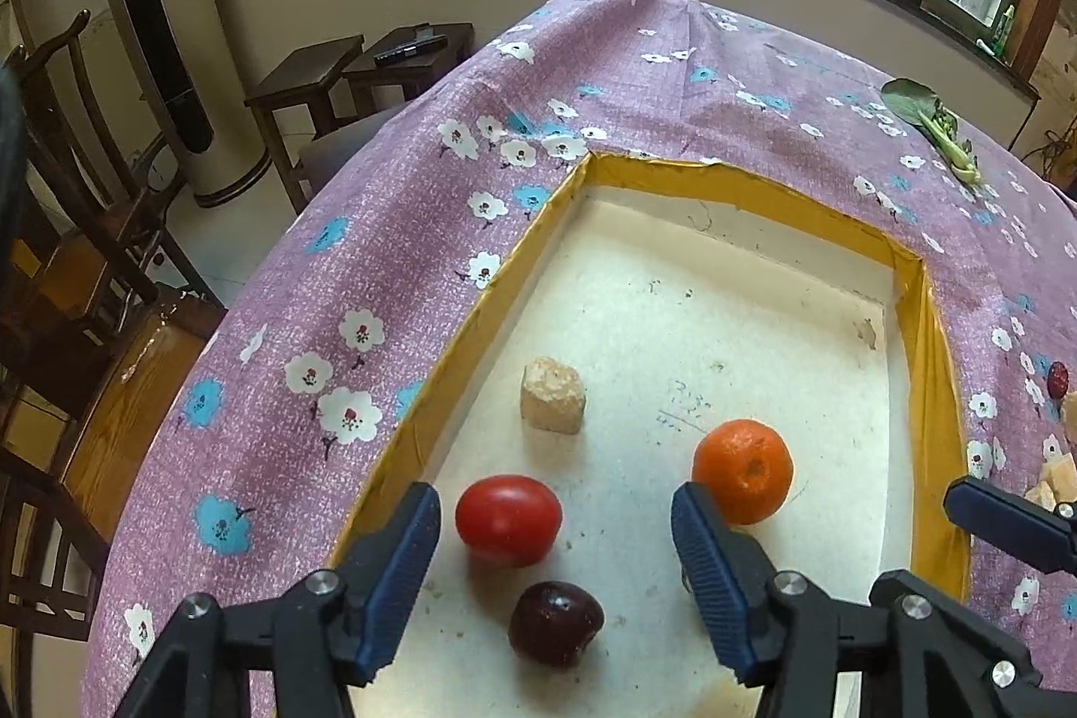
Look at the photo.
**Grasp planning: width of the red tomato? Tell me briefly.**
Approximately 3.2 cm.

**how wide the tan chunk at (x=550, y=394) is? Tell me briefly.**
2.2 cm or so.

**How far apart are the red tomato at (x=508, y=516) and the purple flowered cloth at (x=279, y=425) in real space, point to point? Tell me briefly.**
Just about 9.5 cm.

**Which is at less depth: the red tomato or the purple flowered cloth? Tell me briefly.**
The closer one is the red tomato.

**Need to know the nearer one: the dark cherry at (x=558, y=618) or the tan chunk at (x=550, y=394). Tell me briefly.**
The dark cherry is in front.

